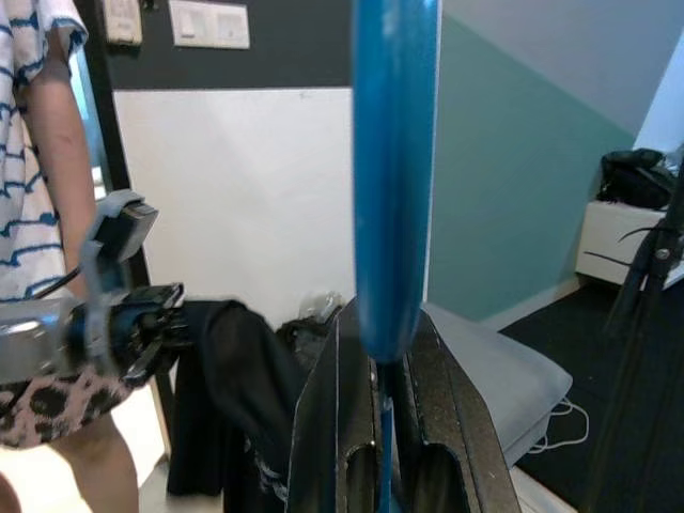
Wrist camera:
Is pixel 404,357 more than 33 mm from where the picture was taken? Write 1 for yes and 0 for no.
1
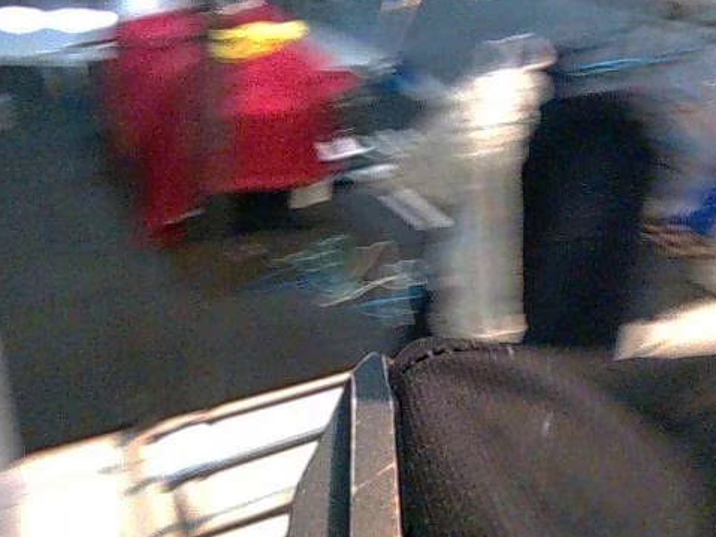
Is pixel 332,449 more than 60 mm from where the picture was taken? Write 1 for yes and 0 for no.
1
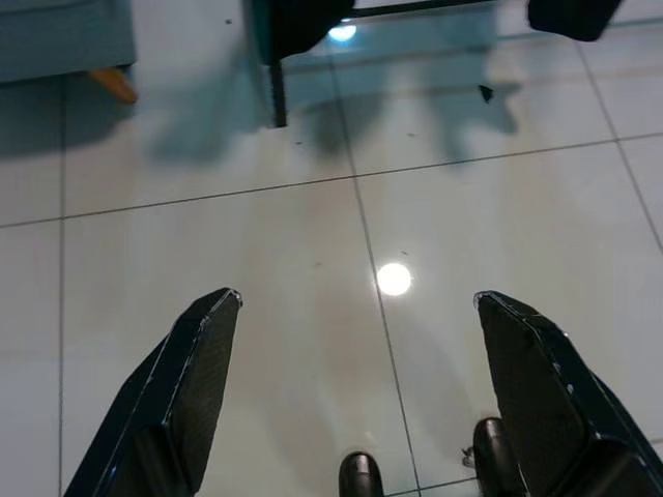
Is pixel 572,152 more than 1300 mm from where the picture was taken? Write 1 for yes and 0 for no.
0
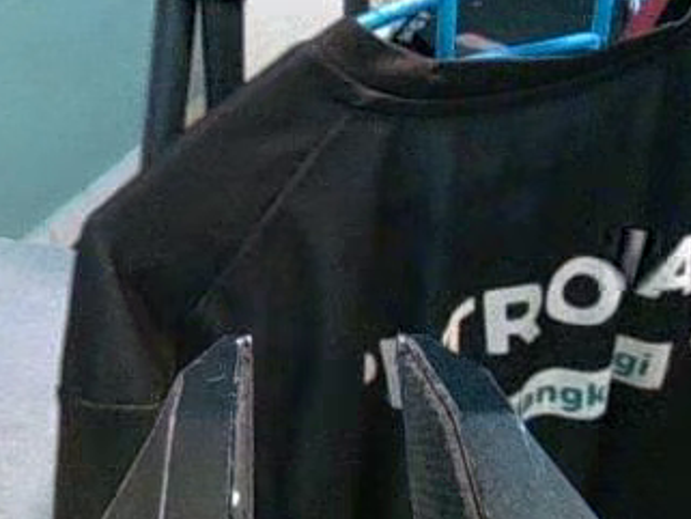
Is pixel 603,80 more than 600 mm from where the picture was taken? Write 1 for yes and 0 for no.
0
